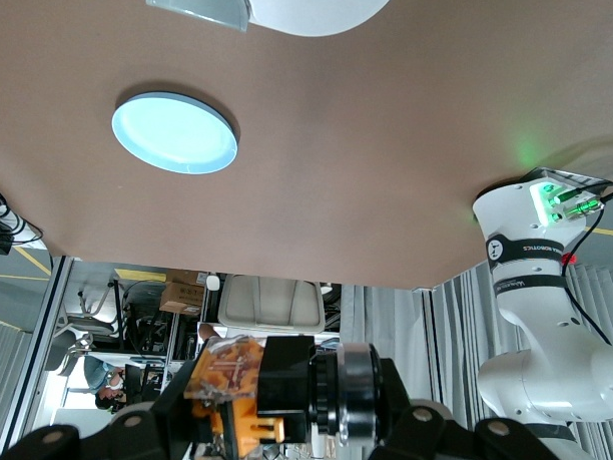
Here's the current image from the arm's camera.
Q: From the surface at (562, 392), how far is the switch at (242, 391)? Round it.
A: It's about 24 inches.
Q: Would you say the switch at (242, 391) or the surface at (31, 358) is farther from the camera?
A: the surface at (31, 358)
Q: What is the distance between the camera and the surface at (407, 267)? Round it.
A: Looks like 46 inches.
Q: Estimate the camera's range to the surface at (562, 392). Round it.
A: 22 inches from the camera.
Q: Please give distance of the surface at (508, 429) from the surface at (407, 267). Round it.
A: roughly 43 inches
Q: Looking at this photo, what's the depth of the surface at (508, 429)? Round it.
A: About 4 inches.
Q: In three-dimensional space, how far apart are the surface at (40, 355) and the surface at (302, 384)? Round it.
A: Best guess: 53 inches.
Q: Please tell me whether the surface at (40, 355) or the surface at (302, 384) is farther from the camera.
A: It would be the surface at (40, 355).
